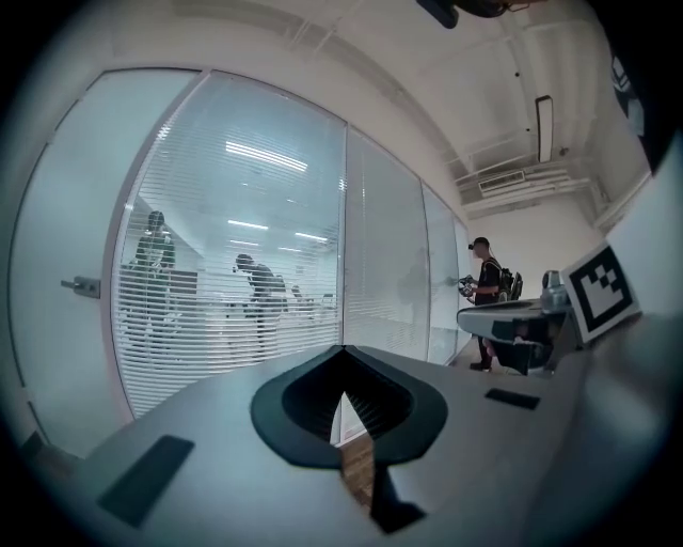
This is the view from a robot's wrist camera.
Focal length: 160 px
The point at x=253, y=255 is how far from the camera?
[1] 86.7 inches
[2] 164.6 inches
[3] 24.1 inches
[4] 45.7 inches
3
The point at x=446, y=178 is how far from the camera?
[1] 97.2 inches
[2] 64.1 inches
1
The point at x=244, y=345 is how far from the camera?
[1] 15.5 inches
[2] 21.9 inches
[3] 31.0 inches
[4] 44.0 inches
2
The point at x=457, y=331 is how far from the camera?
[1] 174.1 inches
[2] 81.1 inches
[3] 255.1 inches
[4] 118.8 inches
2
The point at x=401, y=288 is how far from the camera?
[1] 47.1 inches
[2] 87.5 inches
1
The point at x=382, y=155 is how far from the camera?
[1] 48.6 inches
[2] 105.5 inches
1
